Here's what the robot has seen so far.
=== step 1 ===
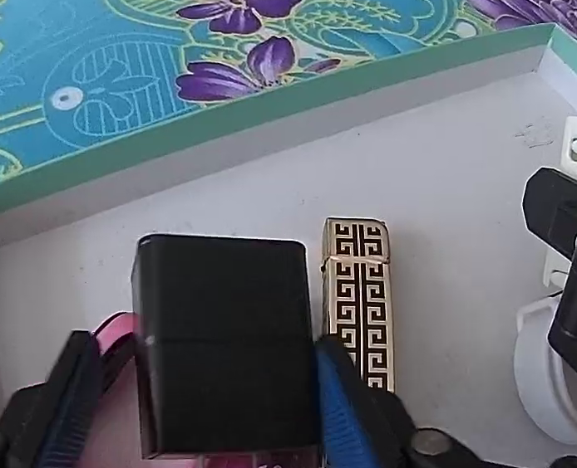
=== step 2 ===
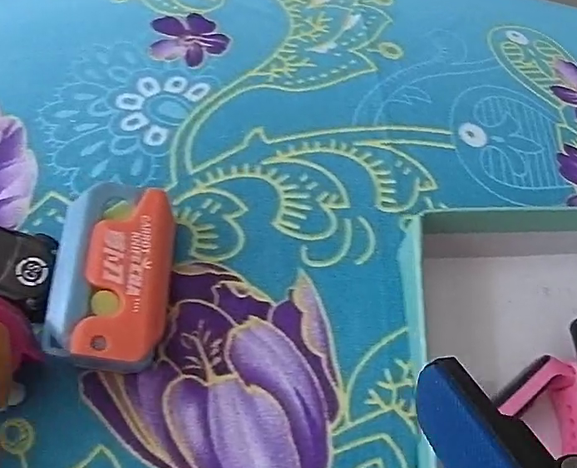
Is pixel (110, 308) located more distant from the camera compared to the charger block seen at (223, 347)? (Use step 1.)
yes
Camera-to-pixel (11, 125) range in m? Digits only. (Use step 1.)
0.197
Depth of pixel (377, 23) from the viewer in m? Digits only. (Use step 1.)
0.251
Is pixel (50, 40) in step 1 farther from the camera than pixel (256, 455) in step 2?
yes
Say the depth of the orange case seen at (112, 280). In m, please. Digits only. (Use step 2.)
0.167
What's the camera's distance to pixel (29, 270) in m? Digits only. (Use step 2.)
0.169
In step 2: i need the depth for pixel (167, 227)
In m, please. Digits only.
0.187
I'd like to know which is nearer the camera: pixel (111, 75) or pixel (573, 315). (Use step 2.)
pixel (573, 315)
